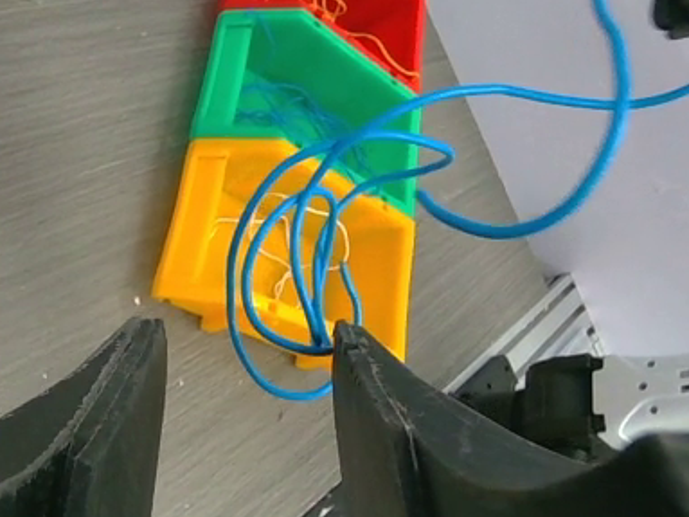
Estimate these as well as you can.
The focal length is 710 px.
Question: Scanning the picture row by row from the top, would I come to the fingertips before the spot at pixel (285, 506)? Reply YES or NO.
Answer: YES

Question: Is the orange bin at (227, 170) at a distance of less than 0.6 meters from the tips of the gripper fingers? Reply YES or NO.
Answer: YES

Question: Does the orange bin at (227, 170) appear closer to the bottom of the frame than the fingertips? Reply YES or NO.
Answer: NO

